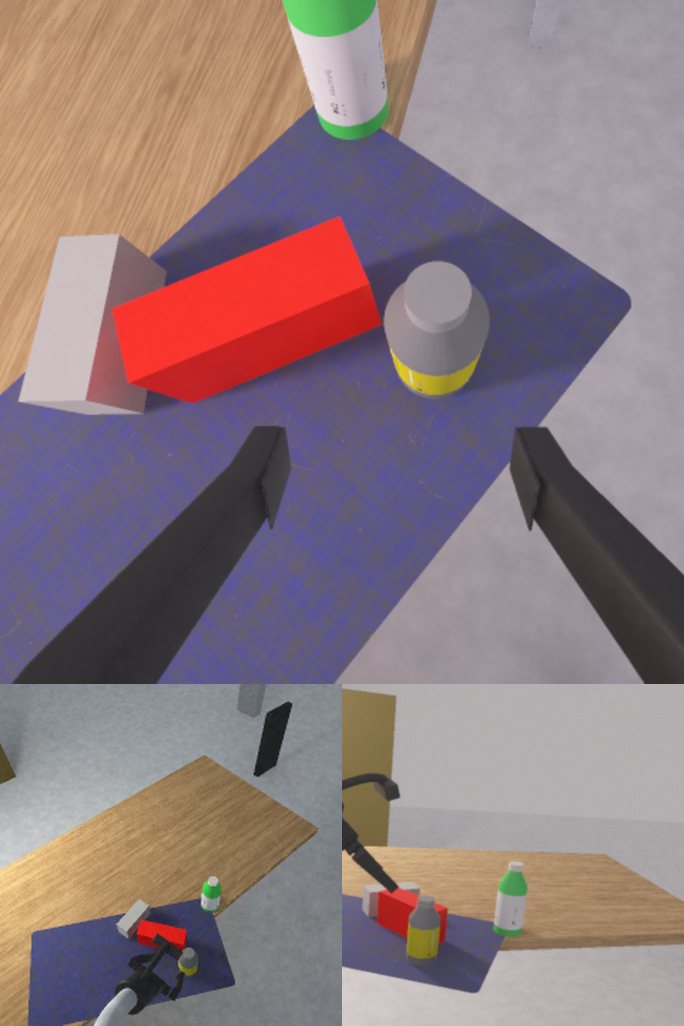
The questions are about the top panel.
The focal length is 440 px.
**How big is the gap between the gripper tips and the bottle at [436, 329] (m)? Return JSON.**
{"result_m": 0.072}

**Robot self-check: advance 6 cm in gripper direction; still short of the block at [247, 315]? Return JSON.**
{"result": true}

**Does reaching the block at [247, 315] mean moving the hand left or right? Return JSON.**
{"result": "left"}

